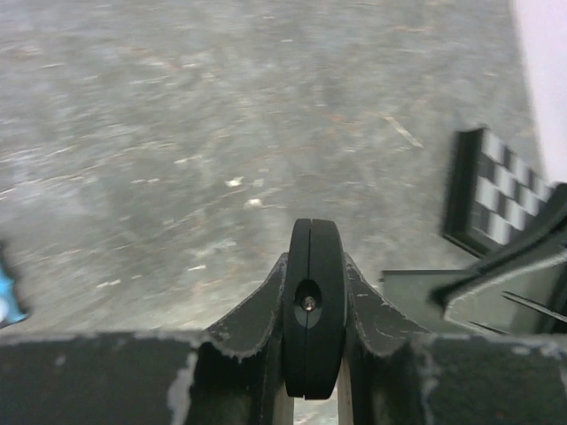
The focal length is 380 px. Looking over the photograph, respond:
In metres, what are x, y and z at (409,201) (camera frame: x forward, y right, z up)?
(0.444, 0.151, 0.013)

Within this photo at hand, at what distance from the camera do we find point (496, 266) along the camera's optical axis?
19.9 centimetres

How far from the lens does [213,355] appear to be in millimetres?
40

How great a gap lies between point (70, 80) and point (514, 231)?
0.52m

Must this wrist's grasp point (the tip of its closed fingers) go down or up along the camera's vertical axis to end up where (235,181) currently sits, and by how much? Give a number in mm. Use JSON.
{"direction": "up", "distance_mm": 46}

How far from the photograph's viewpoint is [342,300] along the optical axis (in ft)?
0.30

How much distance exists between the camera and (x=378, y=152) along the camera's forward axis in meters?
0.42

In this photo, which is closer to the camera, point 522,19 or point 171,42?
point 171,42

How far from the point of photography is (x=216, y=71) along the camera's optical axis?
0.33 meters

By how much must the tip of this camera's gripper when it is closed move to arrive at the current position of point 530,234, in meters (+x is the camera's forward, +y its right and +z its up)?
(0.063, 0.132, 0.006)

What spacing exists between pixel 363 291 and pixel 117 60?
27.4cm

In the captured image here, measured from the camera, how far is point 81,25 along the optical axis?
0.928 feet

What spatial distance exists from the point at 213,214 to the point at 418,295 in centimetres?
18.1

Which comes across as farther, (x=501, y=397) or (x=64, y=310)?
(x=64, y=310)

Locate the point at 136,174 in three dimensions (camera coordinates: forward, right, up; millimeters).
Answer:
(291, -106, 27)

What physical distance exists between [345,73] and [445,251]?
0.25 m

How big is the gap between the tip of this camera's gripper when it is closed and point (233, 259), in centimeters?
18.3

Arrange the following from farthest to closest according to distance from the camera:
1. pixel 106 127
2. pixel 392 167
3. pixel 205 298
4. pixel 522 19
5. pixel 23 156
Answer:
pixel 522 19, pixel 392 167, pixel 205 298, pixel 106 127, pixel 23 156

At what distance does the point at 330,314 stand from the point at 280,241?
0.860 ft

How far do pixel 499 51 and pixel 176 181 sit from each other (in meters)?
0.58

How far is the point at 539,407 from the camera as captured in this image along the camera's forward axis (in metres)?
0.03

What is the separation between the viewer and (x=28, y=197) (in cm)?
25.7

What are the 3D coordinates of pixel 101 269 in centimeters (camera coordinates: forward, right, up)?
(27.3, -12.3, -3.9)

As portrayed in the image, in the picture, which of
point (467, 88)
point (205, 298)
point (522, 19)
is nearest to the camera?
point (205, 298)

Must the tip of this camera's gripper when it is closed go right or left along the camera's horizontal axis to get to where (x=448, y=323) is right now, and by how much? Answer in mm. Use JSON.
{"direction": "right", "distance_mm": 74}

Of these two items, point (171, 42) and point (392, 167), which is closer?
point (171, 42)

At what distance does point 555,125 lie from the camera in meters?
0.65
